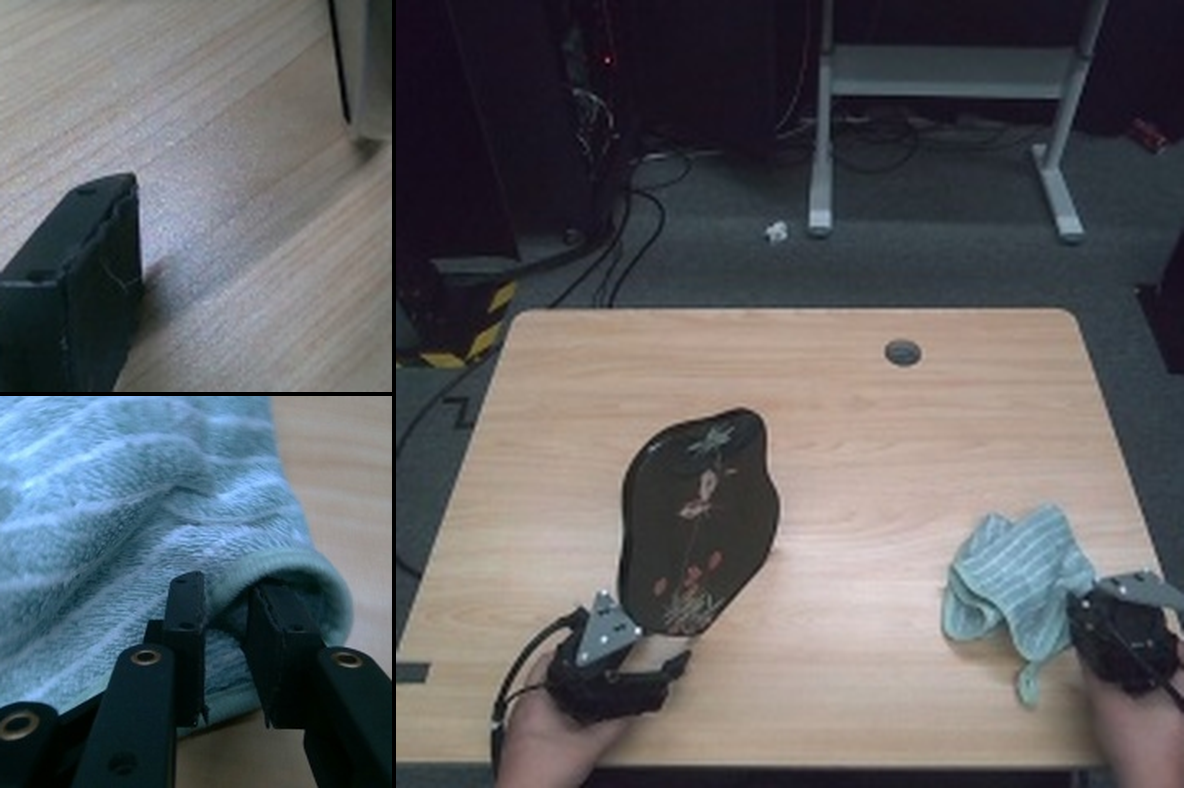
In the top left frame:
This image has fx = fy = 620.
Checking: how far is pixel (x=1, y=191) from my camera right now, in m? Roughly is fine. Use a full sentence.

The camera sees pixel (x=1, y=191) at a depth of 0.12 m.

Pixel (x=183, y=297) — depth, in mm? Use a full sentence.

Pixel (x=183, y=297) lies at roughly 108 mm from the camera.

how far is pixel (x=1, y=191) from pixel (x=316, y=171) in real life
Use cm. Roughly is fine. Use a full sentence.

Going straight from pixel (x=316, y=171) to pixel (x=1, y=191) covers 6 cm.

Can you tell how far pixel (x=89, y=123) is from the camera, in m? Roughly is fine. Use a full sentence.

From the viewpoint of this photo, pixel (x=89, y=123) is 0.13 m away.

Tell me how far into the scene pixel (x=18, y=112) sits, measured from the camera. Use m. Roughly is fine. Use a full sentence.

The distance between the lens and pixel (x=18, y=112) is 0.13 m.

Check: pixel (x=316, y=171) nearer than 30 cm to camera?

Yes

